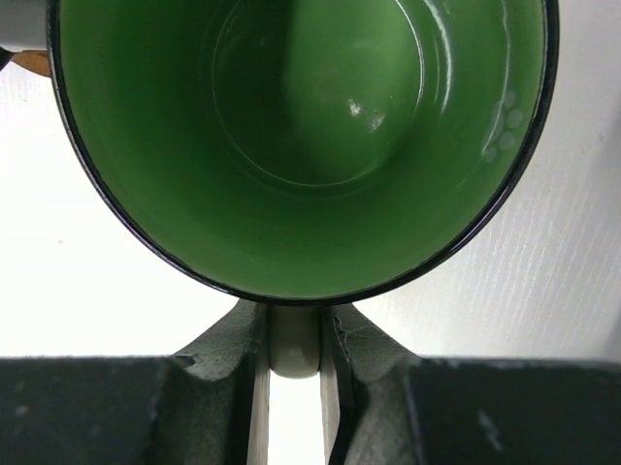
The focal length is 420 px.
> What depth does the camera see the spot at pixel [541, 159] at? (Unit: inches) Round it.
about 8in
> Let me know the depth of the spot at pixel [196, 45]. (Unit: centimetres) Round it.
about 15cm
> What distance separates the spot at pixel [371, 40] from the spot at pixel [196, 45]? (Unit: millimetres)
about 70mm
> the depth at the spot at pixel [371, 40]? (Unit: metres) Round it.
about 0.17m
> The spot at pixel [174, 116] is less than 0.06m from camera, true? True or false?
false
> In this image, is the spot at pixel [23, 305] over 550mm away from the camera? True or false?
false
